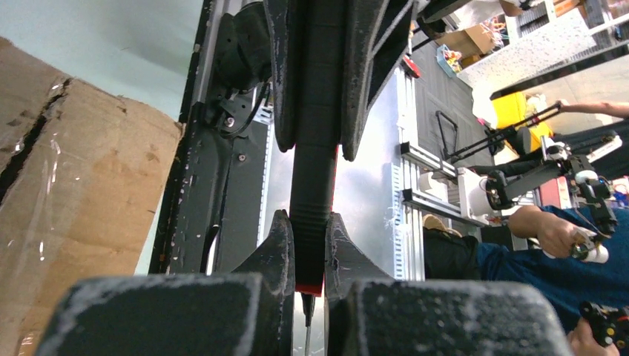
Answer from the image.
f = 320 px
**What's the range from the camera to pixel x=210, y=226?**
about 426 mm

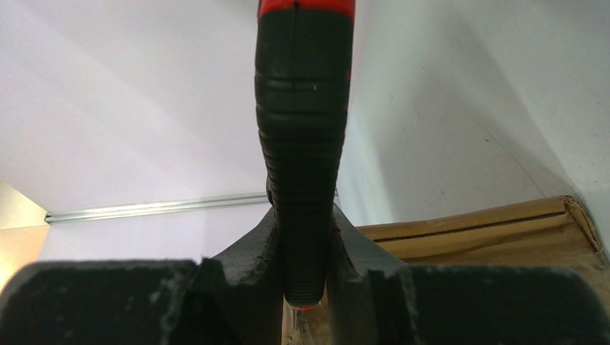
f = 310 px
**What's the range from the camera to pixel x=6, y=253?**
about 1025 mm

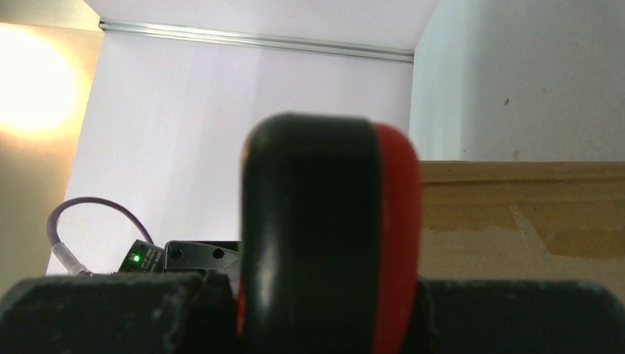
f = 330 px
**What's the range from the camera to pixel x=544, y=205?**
about 179 mm

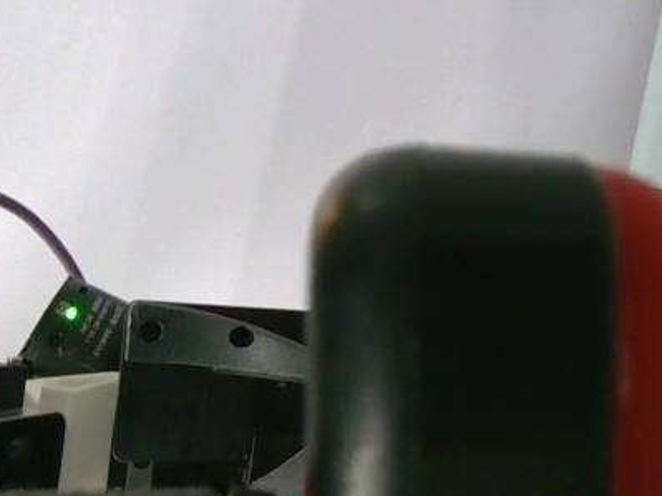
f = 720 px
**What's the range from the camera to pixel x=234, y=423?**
about 288 mm

